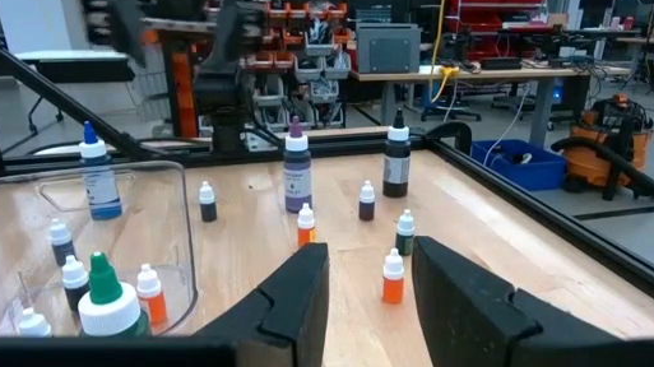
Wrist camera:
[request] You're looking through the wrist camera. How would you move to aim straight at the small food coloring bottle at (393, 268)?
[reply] right 4.1cm, then down 13.7cm
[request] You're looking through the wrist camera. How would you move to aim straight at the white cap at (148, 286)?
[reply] left 15.5cm, then down 13.5cm
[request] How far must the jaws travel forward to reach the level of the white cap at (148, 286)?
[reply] around 17.7cm
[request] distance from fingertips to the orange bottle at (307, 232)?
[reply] around 33.5cm
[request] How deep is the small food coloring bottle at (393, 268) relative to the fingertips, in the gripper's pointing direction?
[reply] around 20.8cm
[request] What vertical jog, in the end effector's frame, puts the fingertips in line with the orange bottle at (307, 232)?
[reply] down 15.0cm
